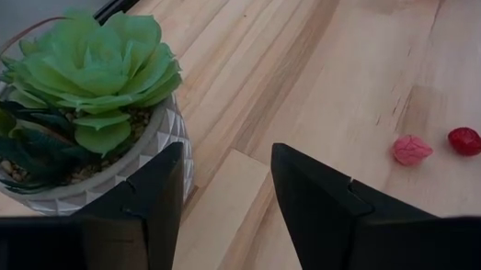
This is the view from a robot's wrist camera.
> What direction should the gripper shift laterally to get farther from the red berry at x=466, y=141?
left
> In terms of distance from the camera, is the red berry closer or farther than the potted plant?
farther
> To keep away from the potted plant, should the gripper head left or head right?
right
